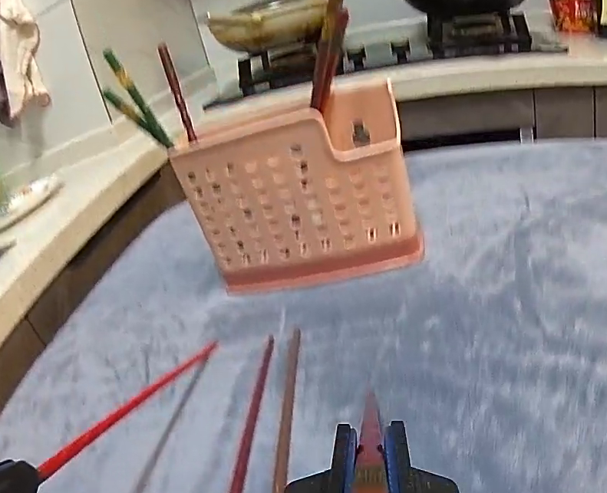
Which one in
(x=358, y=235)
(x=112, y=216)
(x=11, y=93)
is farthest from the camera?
(x=11, y=93)

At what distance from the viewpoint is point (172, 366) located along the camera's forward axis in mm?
370

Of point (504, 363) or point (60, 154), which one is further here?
point (60, 154)

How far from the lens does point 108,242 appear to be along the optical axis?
0.684 metres

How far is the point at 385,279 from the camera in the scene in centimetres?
38.2

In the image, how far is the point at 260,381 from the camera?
324 millimetres

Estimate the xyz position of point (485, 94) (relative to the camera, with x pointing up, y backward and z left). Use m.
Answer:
(0.280, -0.773, -0.310)

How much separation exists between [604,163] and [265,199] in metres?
0.381

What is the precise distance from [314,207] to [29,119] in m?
0.907

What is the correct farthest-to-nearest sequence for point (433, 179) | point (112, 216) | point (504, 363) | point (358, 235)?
point (112, 216) > point (433, 179) > point (358, 235) > point (504, 363)

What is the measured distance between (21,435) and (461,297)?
39.9 centimetres

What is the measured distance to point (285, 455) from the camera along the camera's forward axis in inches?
10.26

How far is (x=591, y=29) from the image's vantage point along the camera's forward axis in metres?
0.978

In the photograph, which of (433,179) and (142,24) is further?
(142,24)

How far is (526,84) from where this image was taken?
737 mm

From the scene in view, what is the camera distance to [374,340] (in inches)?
12.68

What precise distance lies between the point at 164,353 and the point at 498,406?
27.4 cm

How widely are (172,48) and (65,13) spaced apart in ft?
1.342

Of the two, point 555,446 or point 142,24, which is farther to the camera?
point 142,24

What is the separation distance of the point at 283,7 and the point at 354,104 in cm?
66.7

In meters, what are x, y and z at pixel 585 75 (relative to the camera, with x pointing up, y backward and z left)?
(0.327, -0.701, -0.479)

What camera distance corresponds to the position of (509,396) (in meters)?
0.244

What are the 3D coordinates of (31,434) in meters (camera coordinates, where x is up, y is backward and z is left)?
(-0.153, -0.352, 0.251)
